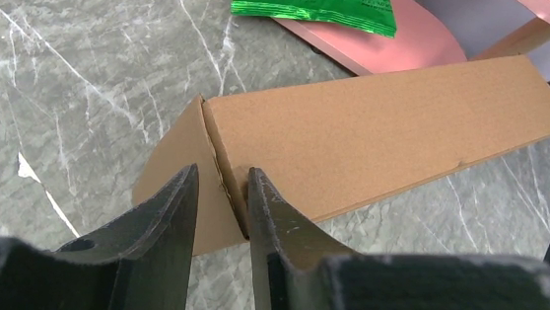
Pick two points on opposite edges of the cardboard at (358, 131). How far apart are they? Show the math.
Physical size ≈ 30.2 cm
Edges: (134, 194), (543, 80)
Size in pixels = sqrt((543 - 134)^2 + (194 - 80)^2) = 425 px
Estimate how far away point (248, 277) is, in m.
0.32
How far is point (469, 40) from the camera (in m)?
0.62
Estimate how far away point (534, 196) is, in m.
0.51
